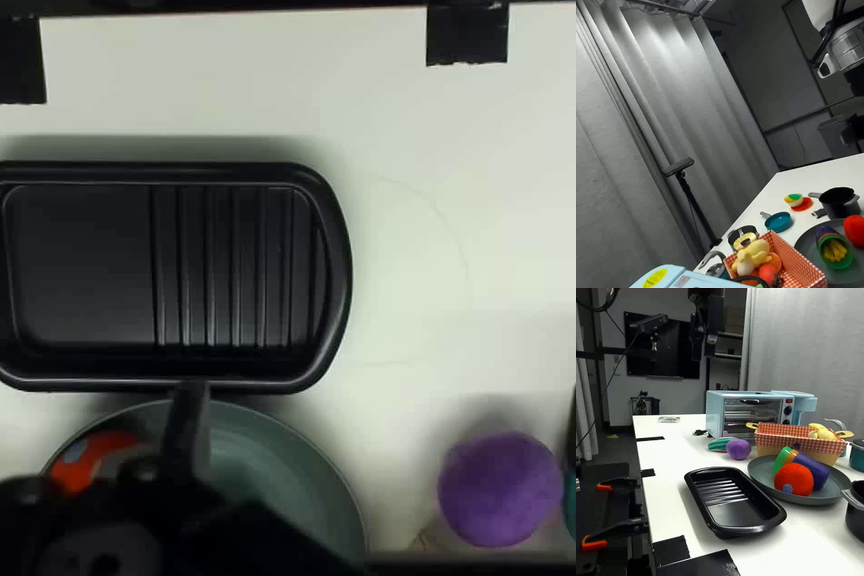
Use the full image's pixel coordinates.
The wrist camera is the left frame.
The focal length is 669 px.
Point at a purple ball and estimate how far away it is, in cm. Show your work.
Position in the image: (498, 488)
Endpoints: (436, 496), (561, 484)
Apparent span = sqrt((561 - 436)^2 + (496 - 484)^2) = 126 px
Real span: about 7.9 cm
Depth = focal length * real span / apparent span = 669 * 7.9 / 126 = 41.9 cm
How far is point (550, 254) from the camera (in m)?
0.449
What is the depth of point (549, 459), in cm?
43.8
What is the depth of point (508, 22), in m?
0.411
